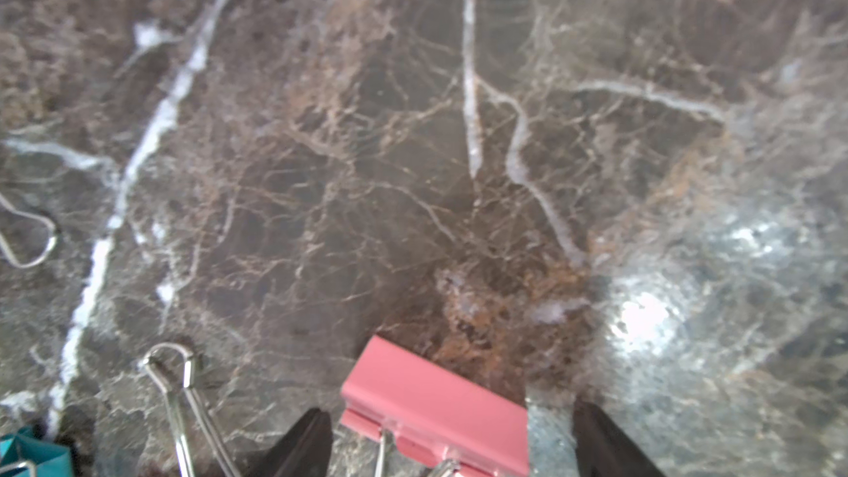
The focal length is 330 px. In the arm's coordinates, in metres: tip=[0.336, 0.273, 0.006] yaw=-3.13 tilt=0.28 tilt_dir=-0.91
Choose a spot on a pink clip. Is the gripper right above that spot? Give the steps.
Pink clip: at (429, 387)
Going straight down, the gripper lands at: (449, 427)
Error right in the image: about -0.006 m
Error up in the image: about 0.012 m
Image right, in the arm's axes = (cos(yaw), sin(yaw)) = (cos(-3.13), sin(-3.13)) = (-1.000, -0.012)
Image up, in the arm's axes = (-sin(yaw), cos(yaw)) = (0.012, -1.000)
Move = error right * image right + error up * image up = -0.006 * (-1.000, -0.012) + 0.012 * (0.012, -1.000) = (0.006, -0.012) m
New position = tip + move = (0.336, 0.273) + (0.006, -0.012) = (0.342, 0.261) m
Distance to move = sqrt(0.006^2 + (-0.012)^2) = 0.013 m
Lined up (within 0.02 m)? 0.013 < 0.02, so yes
